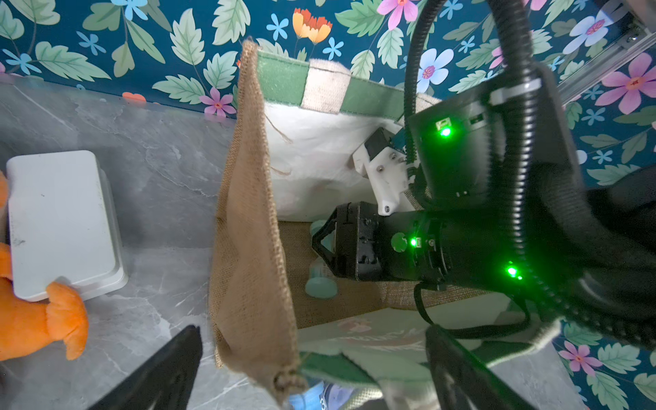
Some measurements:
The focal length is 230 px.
the orange plush whale horizontal offset from tool tip (m; positive means right):
-0.224
gripper tip distance to the canvas bag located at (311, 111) (m):
0.164
tool tip to the orange plush whale along axis (m):
0.066
